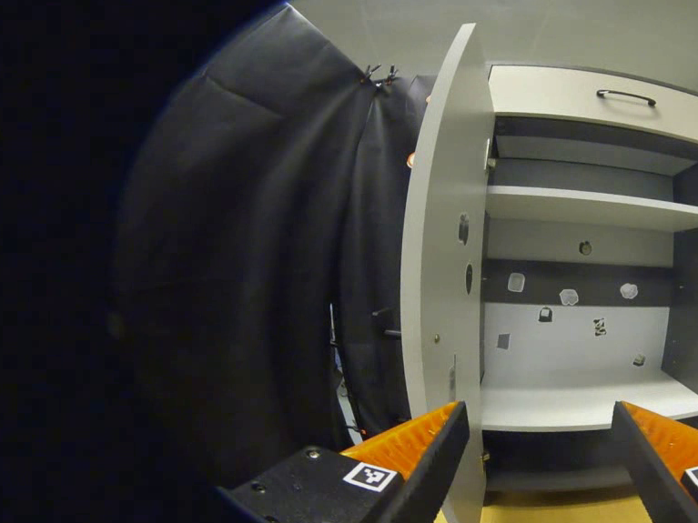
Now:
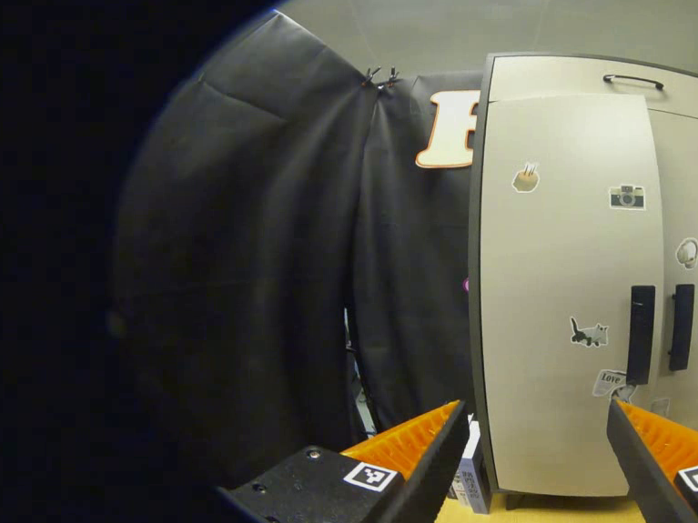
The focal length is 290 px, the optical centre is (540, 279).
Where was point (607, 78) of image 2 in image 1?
[600, 93]
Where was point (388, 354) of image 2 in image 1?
[371, 350]
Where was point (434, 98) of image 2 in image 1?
[429, 99]
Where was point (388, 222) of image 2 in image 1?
[377, 221]
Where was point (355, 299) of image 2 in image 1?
[341, 296]
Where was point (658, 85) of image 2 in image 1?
[650, 102]
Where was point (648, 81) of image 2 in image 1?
[641, 97]
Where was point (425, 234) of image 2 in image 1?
hidden
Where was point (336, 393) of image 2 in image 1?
[320, 388]
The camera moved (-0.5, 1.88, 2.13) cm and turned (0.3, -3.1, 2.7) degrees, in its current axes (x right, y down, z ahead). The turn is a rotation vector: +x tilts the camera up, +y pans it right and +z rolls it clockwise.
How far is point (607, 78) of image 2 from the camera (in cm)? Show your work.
Match in image 1: (600, 93)
Lens distortion: too large to triangulate
Estimated depth ~ 38.0 cm
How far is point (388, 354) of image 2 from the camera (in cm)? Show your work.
Match in image 1: (371, 350)
Lens distortion: too large to triangulate
Estimated depth ~ 71.6 cm
